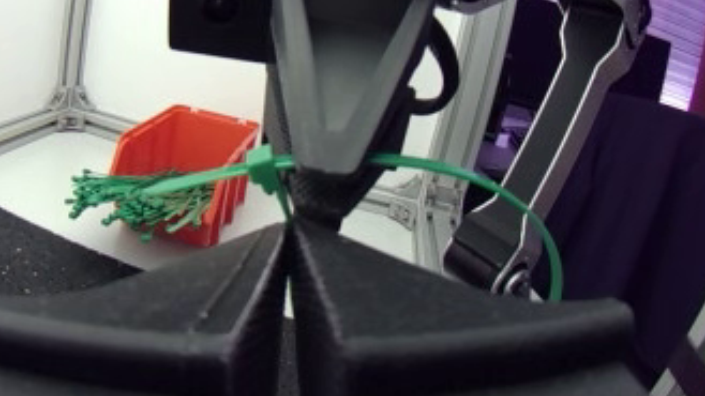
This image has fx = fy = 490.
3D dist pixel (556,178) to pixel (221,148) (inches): 19.5
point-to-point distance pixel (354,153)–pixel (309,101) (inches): 0.6
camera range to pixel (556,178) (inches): 16.6
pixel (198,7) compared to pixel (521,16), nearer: pixel (198,7)
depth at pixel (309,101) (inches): 3.8
